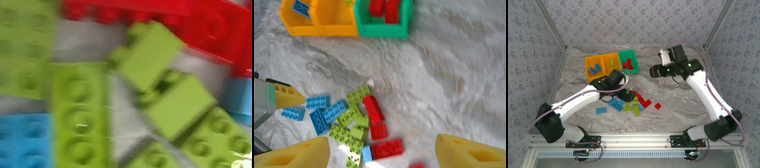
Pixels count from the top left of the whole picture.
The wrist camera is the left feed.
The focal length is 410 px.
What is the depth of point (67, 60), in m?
0.22
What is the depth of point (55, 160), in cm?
21.1
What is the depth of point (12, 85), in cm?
20.8
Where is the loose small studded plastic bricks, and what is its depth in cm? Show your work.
Pixel: (80, 122)
Opposite edges: (54, 125), (110, 121)
Size in pixels = sqrt((110 - 54)^2 + (125 - 121)^2) = 56 px
True size: about 2.9 cm
Distance from the camera = focal length * true size / size in pixels = 410 * 2.9 / 56 = 21.2 cm
